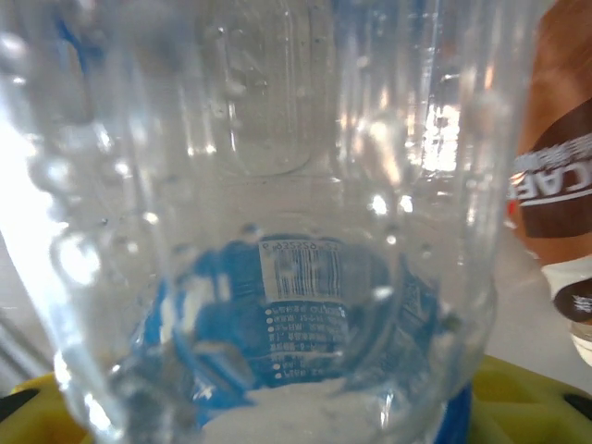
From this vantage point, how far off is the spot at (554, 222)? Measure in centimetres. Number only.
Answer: 13.7
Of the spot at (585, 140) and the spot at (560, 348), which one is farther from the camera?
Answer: spot at (560, 348)
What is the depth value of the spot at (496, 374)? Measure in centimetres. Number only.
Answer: 7.0
